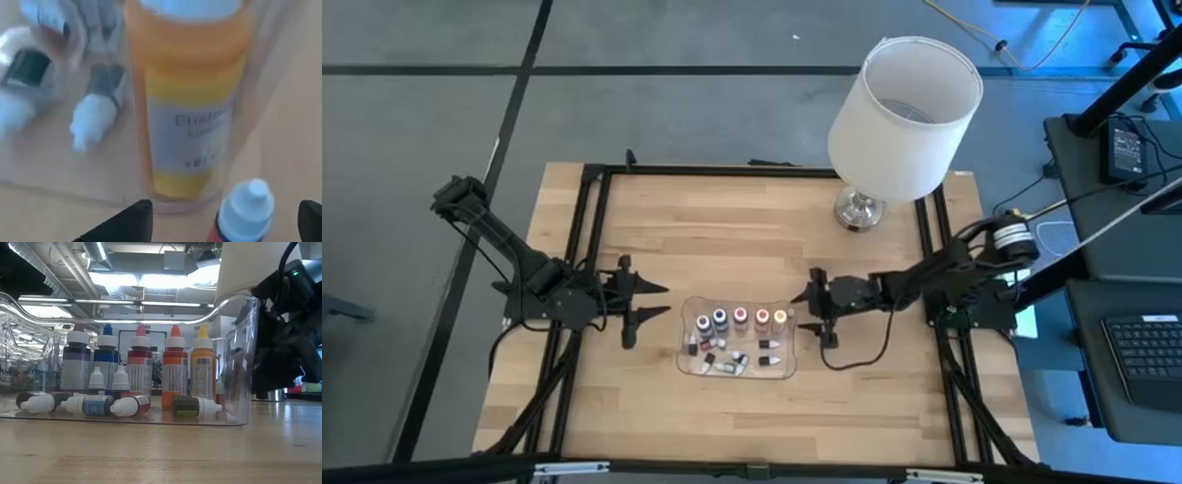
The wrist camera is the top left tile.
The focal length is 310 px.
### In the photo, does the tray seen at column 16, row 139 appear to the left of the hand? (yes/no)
yes

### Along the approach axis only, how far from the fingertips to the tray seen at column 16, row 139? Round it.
~2 in

